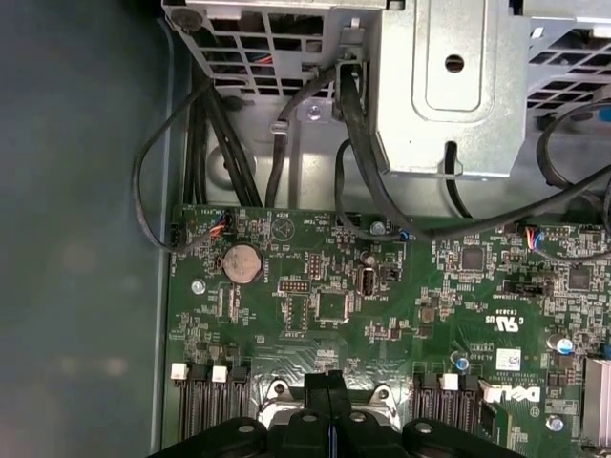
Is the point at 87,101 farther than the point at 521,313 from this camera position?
No

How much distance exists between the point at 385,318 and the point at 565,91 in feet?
0.469

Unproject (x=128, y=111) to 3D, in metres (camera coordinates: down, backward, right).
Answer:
(-0.051, -0.157, -0.073)

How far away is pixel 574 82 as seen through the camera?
171 millimetres

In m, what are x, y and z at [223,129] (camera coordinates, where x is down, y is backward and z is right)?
(-0.057, -0.209, -0.044)

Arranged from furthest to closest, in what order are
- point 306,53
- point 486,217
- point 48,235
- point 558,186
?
point 486,217 > point 558,186 > point 306,53 > point 48,235

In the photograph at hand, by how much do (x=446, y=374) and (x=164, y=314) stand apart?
0.149m

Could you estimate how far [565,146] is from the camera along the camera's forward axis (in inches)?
8.50

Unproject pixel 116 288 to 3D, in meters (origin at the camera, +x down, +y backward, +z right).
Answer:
(0.023, -0.155, -0.077)

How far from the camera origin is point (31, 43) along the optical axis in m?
0.100

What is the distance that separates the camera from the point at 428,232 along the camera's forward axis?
18.5cm

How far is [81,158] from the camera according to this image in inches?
4.98

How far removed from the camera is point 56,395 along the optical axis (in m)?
0.119

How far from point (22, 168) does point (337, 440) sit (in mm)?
114

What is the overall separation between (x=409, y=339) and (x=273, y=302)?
0.075m

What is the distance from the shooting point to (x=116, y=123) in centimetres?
14.8

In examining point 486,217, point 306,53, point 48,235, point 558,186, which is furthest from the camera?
point 486,217

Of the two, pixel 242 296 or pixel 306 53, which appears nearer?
pixel 306 53

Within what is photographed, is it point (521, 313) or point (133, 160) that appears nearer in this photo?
point (133, 160)

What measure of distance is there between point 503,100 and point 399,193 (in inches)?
3.88

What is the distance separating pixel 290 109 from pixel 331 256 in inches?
3.30

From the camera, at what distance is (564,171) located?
215 mm

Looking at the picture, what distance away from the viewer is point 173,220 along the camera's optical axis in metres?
0.201
